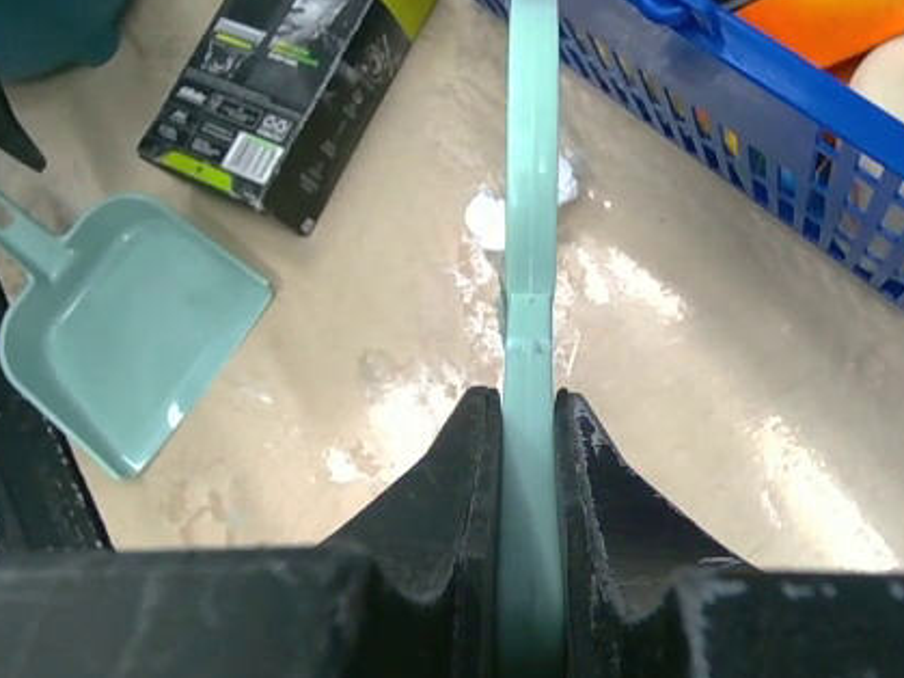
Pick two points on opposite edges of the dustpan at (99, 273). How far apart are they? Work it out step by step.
True span ≈ 13.5 cm
Edge pixels: (16, 385), (153, 202)
Span in pixels = √((153 − 16)² + (385 − 202)²) = 229 px
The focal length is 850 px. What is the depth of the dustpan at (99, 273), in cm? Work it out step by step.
Depth = focal length × true span ÷ span in pixels = 850 × 13.5 ÷ 229 = 50.1 cm
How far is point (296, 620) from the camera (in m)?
0.032
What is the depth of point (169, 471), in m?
0.489
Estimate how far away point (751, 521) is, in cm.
40.4
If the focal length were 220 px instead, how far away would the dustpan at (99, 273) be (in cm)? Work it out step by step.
Depth = focal length × true span ÷ span in pixels = 220 × 13.5 ÷ 229 = 13.0 cm
